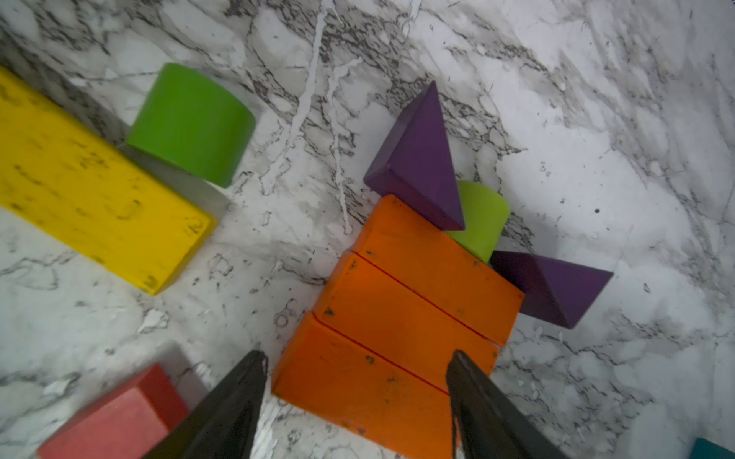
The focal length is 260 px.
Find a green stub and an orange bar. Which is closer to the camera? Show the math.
Green stub: pixel (195, 126), depth ≈ 8.9 cm
Orange bar: pixel (399, 241), depth ≈ 11.2 cm
Compare the depths: 8.9 < 11.2
Closer: green stub
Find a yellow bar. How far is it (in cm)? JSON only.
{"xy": [72, 185], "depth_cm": 7.9}
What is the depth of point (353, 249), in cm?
11.3
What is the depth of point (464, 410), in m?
0.085
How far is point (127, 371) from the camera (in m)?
0.093
